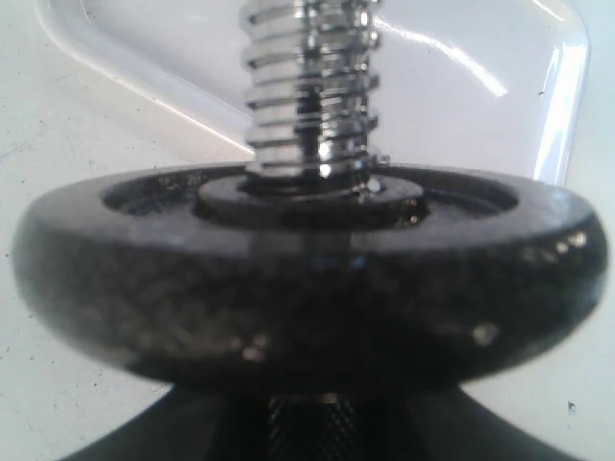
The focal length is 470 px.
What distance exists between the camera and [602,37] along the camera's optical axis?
0.999ft

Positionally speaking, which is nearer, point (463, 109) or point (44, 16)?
point (44, 16)

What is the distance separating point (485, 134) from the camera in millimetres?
250

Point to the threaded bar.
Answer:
(307, 86)

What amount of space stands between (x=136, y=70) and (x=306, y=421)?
0.549 feet

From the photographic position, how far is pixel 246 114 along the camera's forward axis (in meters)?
0.21

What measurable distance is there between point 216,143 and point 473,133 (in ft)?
0.44

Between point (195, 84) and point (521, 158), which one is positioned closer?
point (195, 84)

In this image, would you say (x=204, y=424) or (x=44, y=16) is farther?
(x=44, y=16)

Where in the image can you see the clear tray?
(567, 96)

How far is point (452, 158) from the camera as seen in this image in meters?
0.24

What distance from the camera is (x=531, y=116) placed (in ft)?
0.86

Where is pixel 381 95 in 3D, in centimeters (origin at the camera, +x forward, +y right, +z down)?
(23.7, 3.8, -5.7)

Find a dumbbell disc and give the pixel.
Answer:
(307, 279)

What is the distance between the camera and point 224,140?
0.672 ft

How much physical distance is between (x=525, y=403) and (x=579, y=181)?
126mm

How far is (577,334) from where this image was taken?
0.755 ft

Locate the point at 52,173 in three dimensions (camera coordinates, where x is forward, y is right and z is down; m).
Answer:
(0.181, -0.096, -0.014)

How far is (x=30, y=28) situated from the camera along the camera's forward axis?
0.635 feet

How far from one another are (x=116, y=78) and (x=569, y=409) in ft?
0.81
